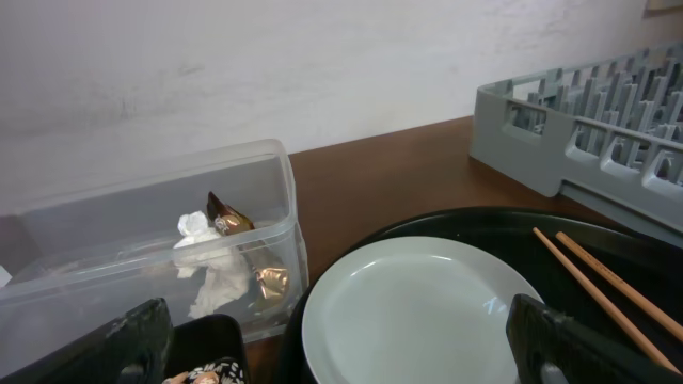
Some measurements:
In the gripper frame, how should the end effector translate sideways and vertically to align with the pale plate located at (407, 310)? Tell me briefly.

Shift 2.2 in to the right and 5.9 in down.

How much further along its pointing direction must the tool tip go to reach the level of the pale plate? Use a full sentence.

Along the gripper's pointing direction, the pale plate lies ahead of the fingertips by 6.0 in.

